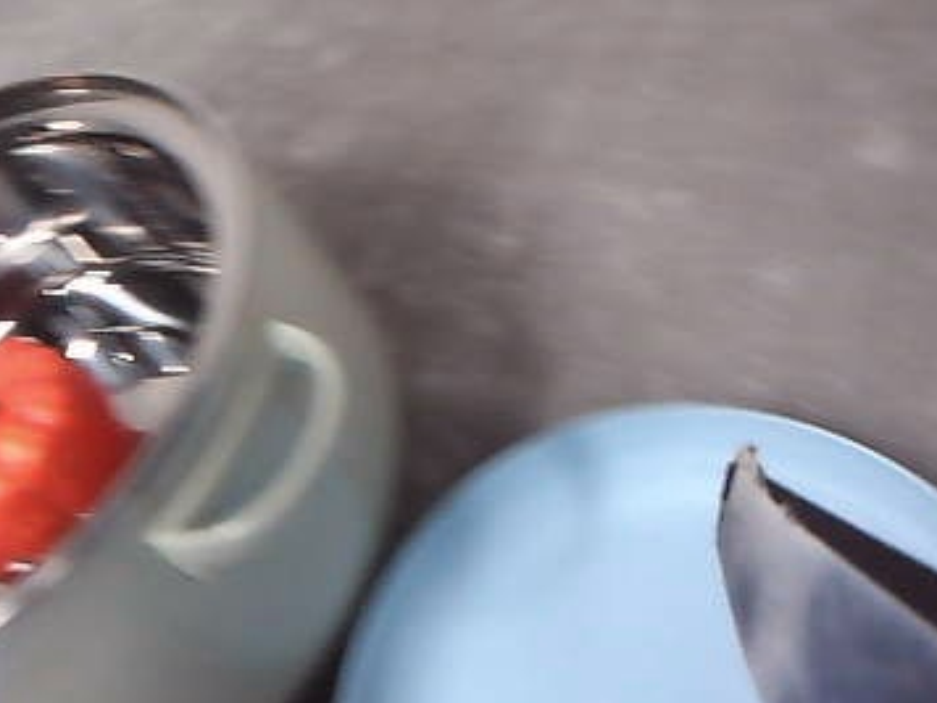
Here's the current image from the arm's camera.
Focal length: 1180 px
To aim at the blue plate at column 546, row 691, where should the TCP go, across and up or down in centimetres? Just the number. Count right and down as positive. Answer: 6.1, 18.1
